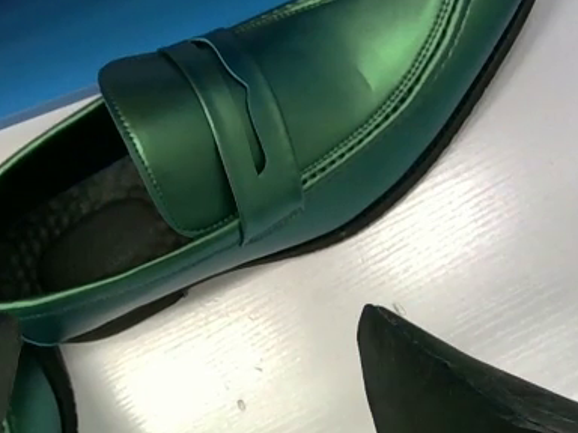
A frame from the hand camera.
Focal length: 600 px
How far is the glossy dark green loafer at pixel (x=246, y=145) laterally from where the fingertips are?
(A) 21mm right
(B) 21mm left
(A) 21mm right
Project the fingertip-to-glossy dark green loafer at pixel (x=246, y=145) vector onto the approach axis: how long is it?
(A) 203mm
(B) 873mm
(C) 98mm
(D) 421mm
(C) 98mm
